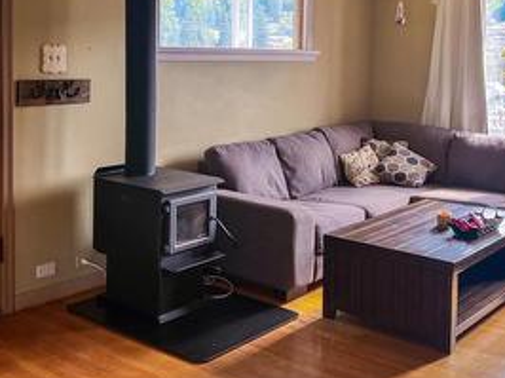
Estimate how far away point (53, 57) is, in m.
3.693
